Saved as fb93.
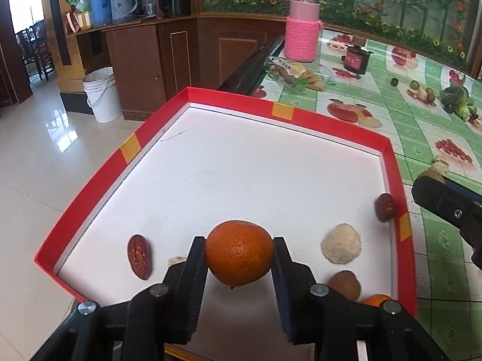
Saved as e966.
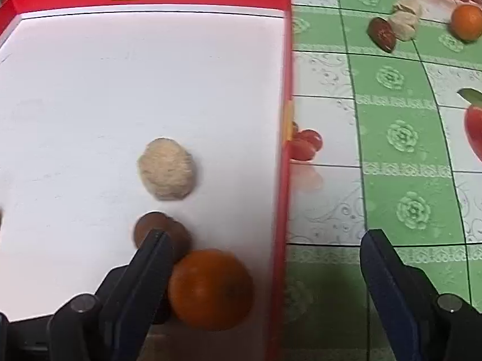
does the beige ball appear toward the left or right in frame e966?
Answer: left
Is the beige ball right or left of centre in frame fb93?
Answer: right
